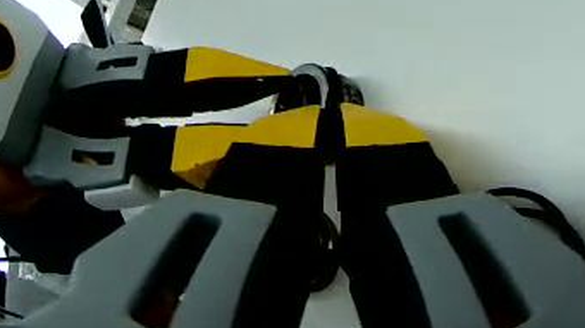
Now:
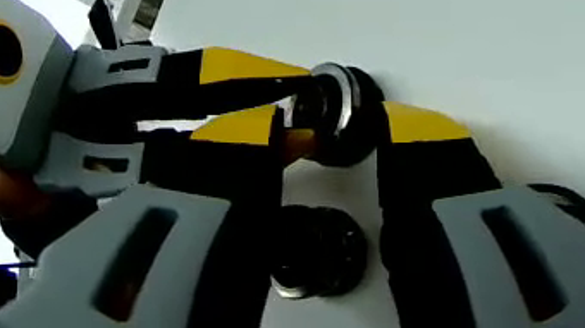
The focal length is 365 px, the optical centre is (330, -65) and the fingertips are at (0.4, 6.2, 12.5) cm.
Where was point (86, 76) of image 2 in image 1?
[76, 73]
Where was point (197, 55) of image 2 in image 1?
[182, 54]
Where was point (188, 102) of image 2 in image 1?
[173, 99]
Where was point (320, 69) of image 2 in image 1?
[301, 70]
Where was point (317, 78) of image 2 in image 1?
[298, 78]
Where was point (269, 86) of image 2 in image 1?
[251, 85]
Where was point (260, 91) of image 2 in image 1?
[242, 90]
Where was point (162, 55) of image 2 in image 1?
[149, 54]
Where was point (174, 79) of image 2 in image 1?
[160, 77]
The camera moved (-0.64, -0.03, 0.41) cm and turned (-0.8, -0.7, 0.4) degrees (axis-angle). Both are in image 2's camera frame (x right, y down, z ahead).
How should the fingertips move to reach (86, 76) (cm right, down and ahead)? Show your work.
Same point in image 1: (76, 73)
Lens distortion: too large to triangulate
Depth by eye ≈ 13.6 cm
Right of the camera ≈ -11.6 cm
Down from the camera ≈ 6.7 cm
From the fingertips = (right, down, depth) - fingertips = (-11.6, 6.7, 13.6) - (0.4, 6.2, 12.5) = (-12.0, 0.5, 1.1) cm
Would the fingertips close on that exact spot? no
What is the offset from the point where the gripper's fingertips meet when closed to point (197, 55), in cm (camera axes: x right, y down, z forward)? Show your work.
Same point in image 1: (182, 54)
Lens distortion: too large to triangulate
Depth by eye ≈ 14.7 cm
Right of the camera ≈ -5.9 cm
Down from the camera ≈ 5.3 cm
From the fingertips = (right, down, depth) - fingertips = (-5.9, 5.3, 14.7) - (0.4, 6.2, 12.5) = (-6.3, -0.9, 2.2) cm
Would the fingertips close on that exact spot? no
